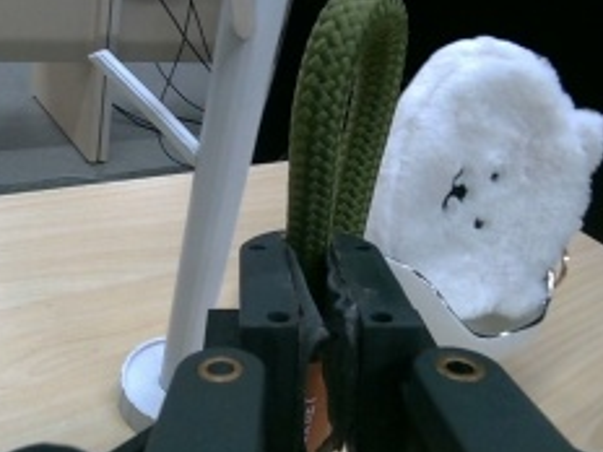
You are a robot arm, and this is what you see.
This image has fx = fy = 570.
Question: In this image, which is closer: the surface at [508, 305] or the surface at [42, 154]?
a. the surface at [508, 305]
b. the surface at [42, 154]
Answer: a. the surface at [508, 305]

Question: Say the depth of the surface at [282, 118].
a. 0.5 m
b. 1.6 m
c. 2.8 m
d. 0.9 m
Answer: b. 1.6 m

Question: How far off is the surface at [391, 214] from whoever took this picture?
a. 0.1 m
b. 0.3 m
c. 0.4 m
d. 0.2 m
Answer: b. 0.3 m

Question: which is deeper the surface at [263, 146] or the surface at [463, 250]
a. the surface at [263, 146]
b. the surface at [463, 250]
Answer: a. the surface at [263, 146]

Question: What's the length of the vector from the surface at [282, 118] to the surface at [508, 305]?
a. 1.3 m
b. 0.6 m
c. 0.9 m
d. 1.9 m
Answer: a. 1.3 m

Question: Distance of the surface at [102, 97] from camera < 4 m?
a. No
b. Yes
Answer: b. Yes

